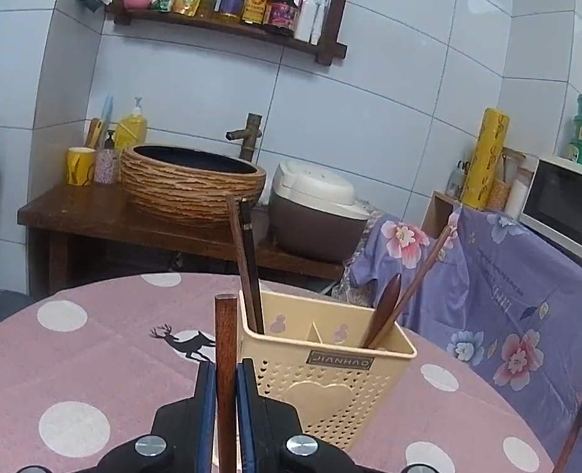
The purple floral cloth at column 538, row 317 vs the brown wooden chopstick at column 225, row 328, which is nearer the lens?
The brown wooden chopstick.
Is the separation between the pink dotted table at column 74, row 353 and the camera under 19 cm?
No.
Which is nearer in depth, the cream perforated utensil holder at column 326, row 391 or the wooden side table at column 98, row 215?
The cream perforated utensil holder.
From the viewpoint of this shot, is the rice cooker at column 312, row 215 under 50 cm away?
No.
If you measured from the camera, how much farther would pixel column 504, row 412 be than the wooden spoon at column 390, row 301 (cm)?
16.7 cm.
Estimate the true distance between the wooden side table at column 98, row 215 and the cream perforated utensil holder at column 326, row 391. Report lengths in cm.
72.5 cm.
Work out how far pixel column 91, row 127 is from the camera's viewpoint. Report lengths in cm.
106.2 cm.
Quick sanity check: pixel column 375, row 366 more than 20 cm out from the camera?
Yes.
